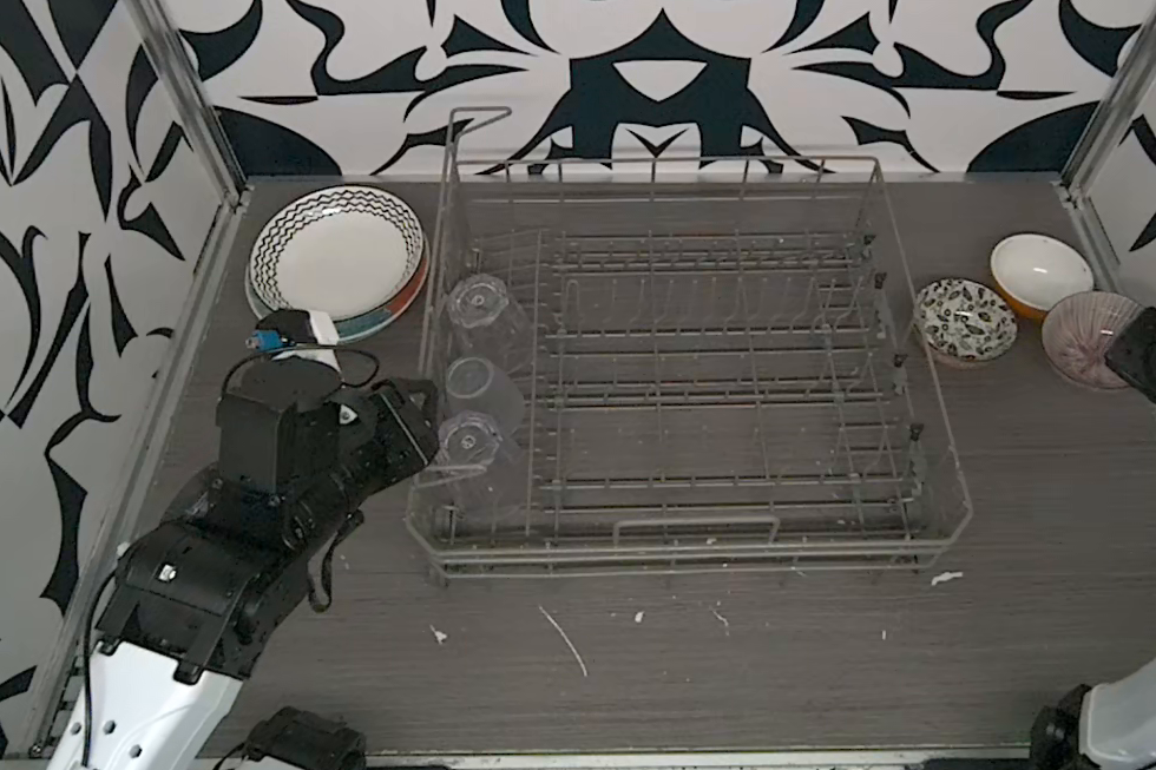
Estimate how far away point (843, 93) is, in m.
1.180
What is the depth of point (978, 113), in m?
1.198
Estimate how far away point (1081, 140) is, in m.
1.232
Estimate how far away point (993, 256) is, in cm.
108.0
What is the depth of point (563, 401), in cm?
96.0
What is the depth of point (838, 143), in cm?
123.0
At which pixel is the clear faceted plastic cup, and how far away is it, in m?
(580, 460), 0.987 m
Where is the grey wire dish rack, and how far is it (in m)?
(655, 366), 1.000 m
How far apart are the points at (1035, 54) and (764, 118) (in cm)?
34.7
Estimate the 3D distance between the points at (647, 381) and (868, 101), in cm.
51.6
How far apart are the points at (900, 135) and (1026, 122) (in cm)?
16.7
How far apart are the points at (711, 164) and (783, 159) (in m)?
0.102
